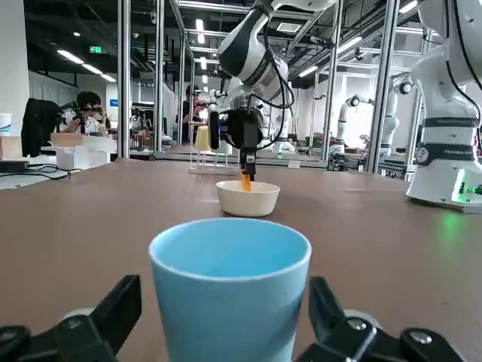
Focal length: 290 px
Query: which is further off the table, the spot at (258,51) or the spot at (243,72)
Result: spot at (258,51)
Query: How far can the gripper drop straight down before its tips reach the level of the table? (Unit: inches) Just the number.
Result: 2.5
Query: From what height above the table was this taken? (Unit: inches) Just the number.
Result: 5.5
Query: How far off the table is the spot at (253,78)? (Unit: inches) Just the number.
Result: 10.4
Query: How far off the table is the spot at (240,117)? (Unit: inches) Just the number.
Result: 6.8
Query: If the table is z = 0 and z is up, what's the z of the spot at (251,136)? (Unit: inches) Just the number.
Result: 5.4
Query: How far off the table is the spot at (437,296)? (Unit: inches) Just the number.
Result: 0.0
